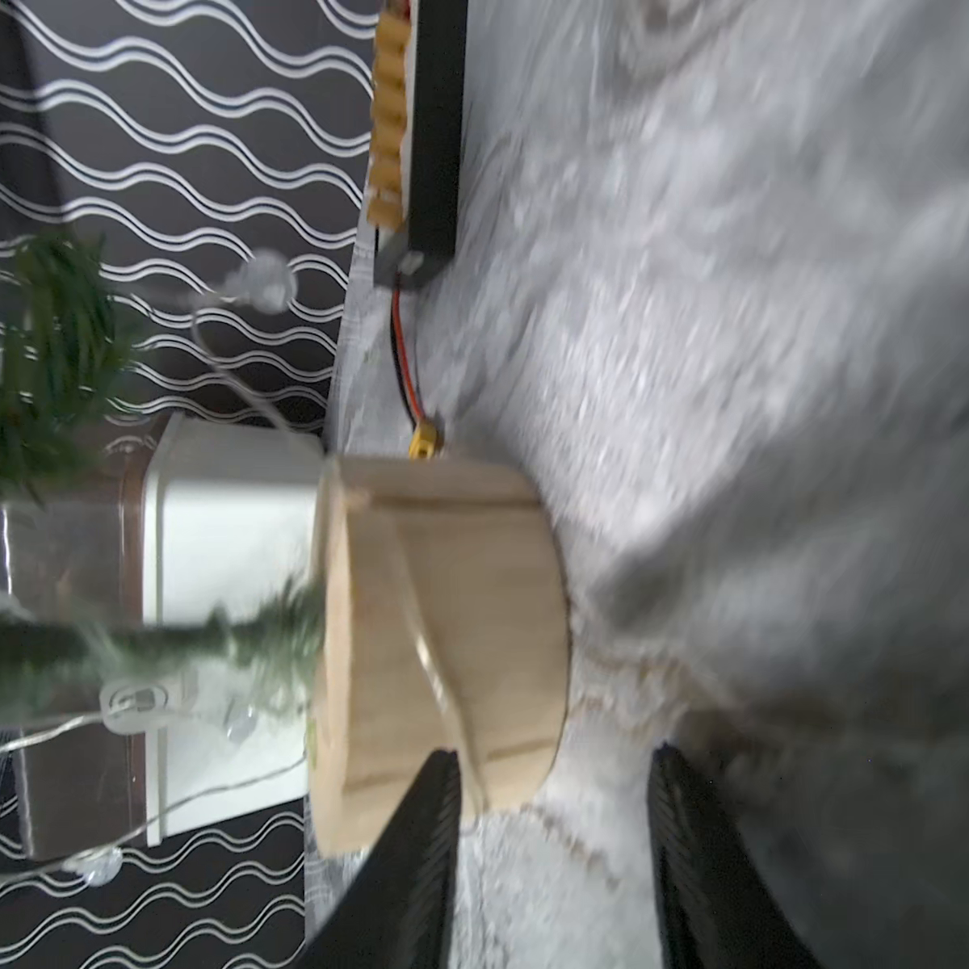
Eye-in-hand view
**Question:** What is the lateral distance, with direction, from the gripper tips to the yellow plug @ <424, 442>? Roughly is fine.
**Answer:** 6 centimetres left to line up with the yellow plug @ <424, 442>.

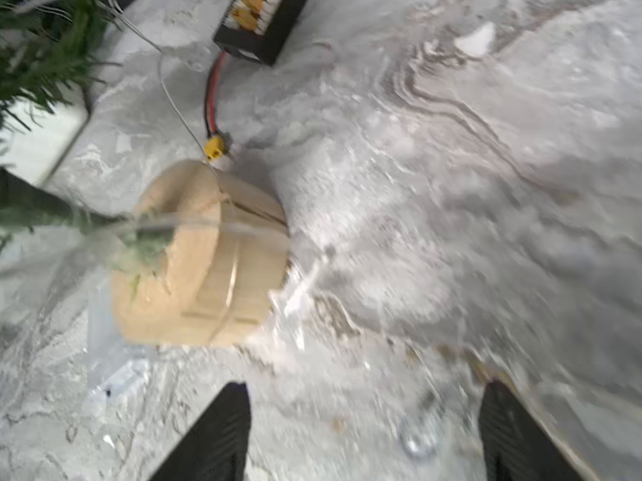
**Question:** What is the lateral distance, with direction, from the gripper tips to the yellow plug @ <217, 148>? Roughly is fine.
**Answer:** 12 centimetres left to line up with the yellow plug @ <217, 148>.

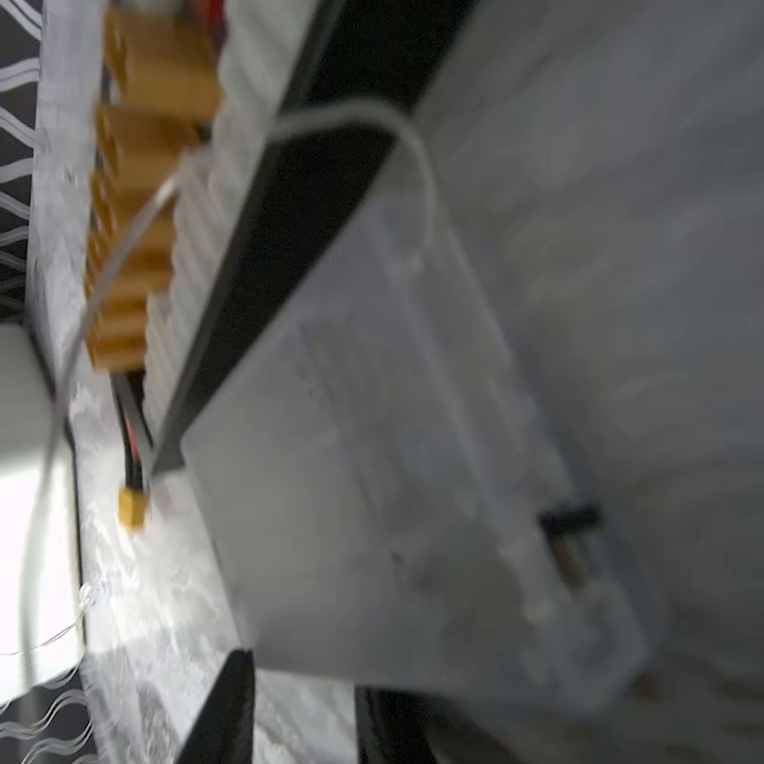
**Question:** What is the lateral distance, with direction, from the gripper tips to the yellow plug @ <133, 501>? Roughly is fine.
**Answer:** 8 centimetres left to line up with the yellow plug @ <133, 501>.

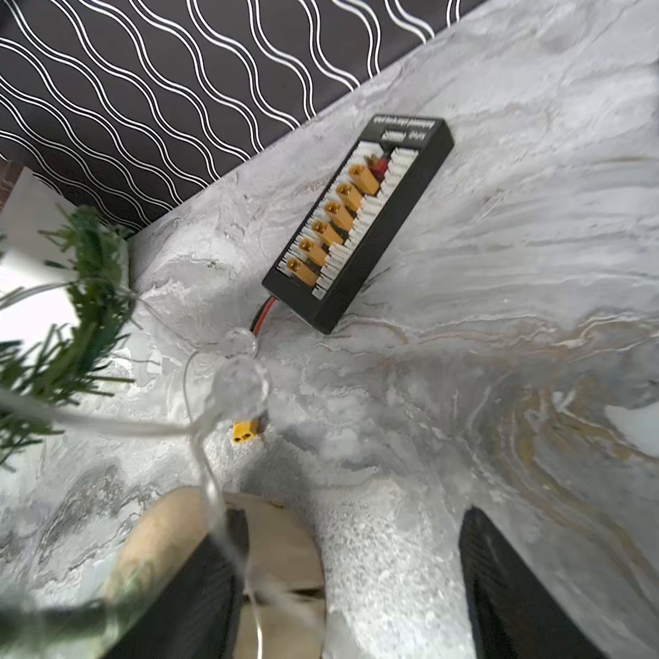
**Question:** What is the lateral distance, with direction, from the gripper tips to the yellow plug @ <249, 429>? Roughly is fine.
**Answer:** 7 centimetres left to line up with the yellow plug @ <249, 429>.

